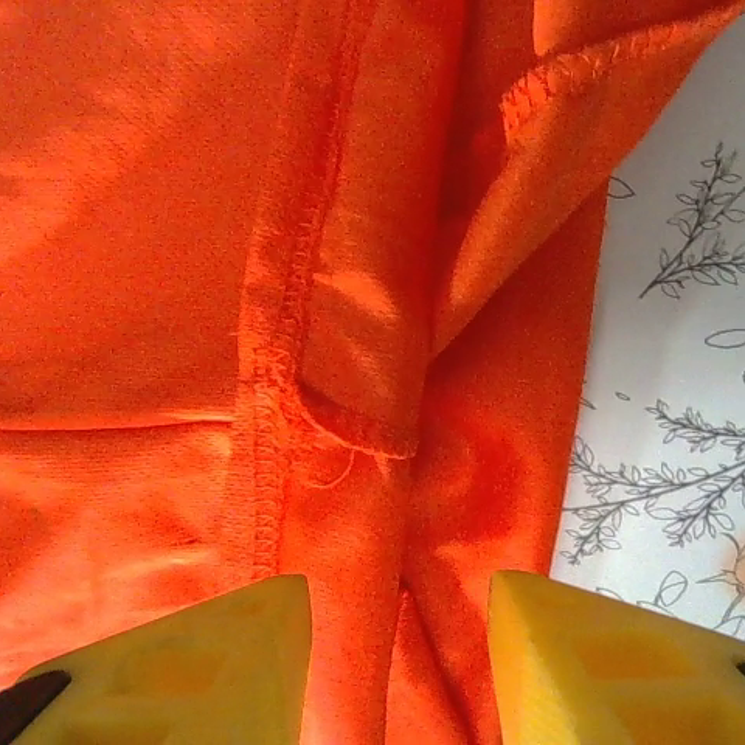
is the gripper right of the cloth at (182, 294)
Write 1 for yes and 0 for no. 1
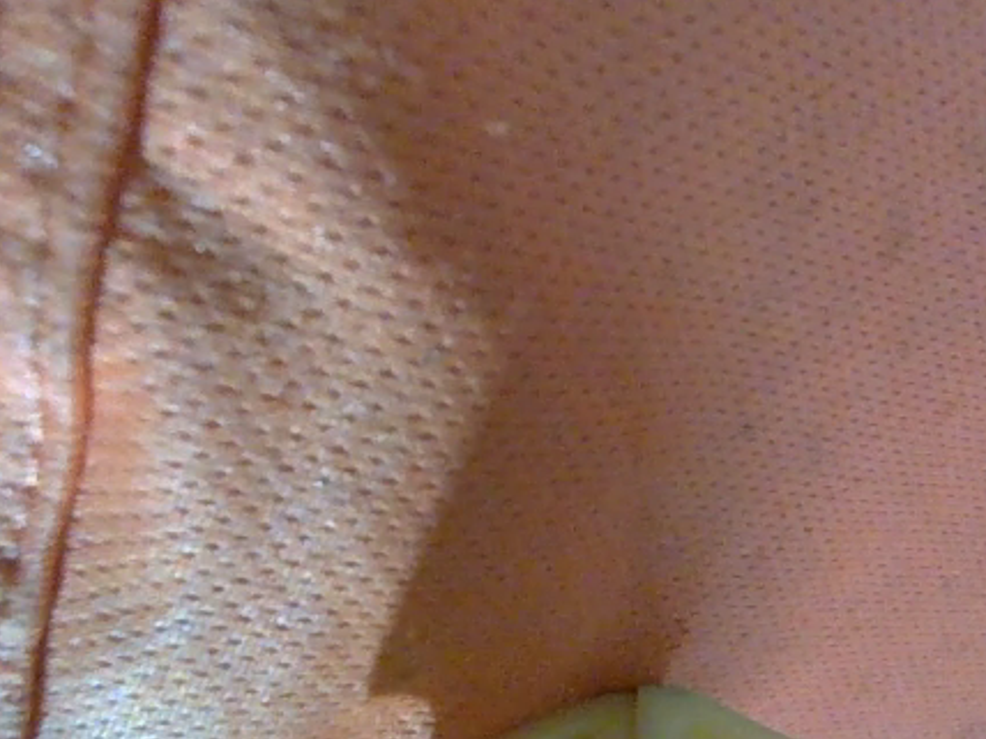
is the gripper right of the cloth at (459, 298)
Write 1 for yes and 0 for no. 1
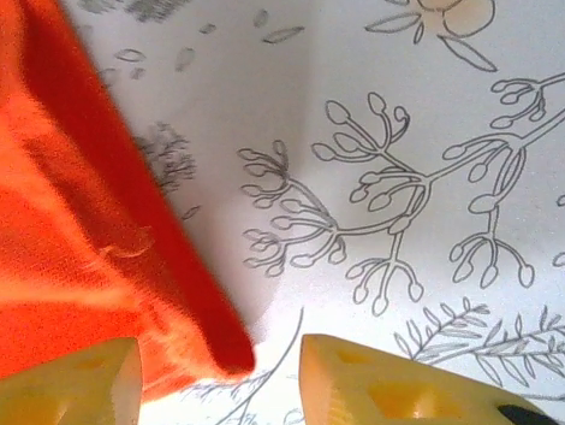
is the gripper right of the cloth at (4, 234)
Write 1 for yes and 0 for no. 1
